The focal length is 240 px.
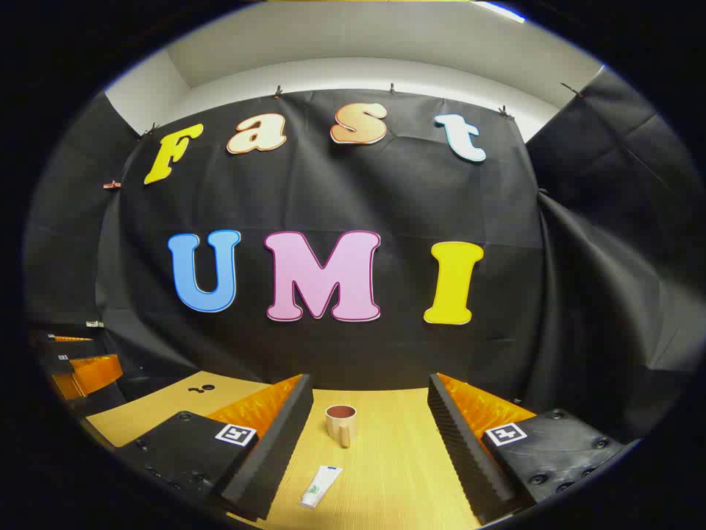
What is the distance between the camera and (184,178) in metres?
0.655

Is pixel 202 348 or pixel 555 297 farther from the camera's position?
pixel 202 348

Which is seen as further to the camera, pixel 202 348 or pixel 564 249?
pixel 202 348

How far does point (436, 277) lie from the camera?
0.721m

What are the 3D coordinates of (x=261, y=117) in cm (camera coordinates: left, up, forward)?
(38.4, 67.9, 73.0)

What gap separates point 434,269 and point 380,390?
53.8cm

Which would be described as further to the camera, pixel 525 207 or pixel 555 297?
pixel 525 207

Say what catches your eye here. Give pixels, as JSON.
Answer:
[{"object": "white toothpaste tube", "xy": [320, 486]}]

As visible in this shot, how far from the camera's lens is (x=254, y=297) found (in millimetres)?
728

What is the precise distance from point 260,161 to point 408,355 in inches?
36.65

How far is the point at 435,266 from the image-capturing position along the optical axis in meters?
0.718

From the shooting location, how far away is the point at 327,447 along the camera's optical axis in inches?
16.23

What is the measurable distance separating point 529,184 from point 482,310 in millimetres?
631

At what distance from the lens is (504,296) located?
2.314 feet

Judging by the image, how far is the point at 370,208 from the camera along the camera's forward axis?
73.4 centimetres

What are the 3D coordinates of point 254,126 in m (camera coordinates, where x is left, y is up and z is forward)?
(0.406, 0.632, 0.737)

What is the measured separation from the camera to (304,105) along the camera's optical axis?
2.433 ft

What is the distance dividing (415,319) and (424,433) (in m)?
0.417
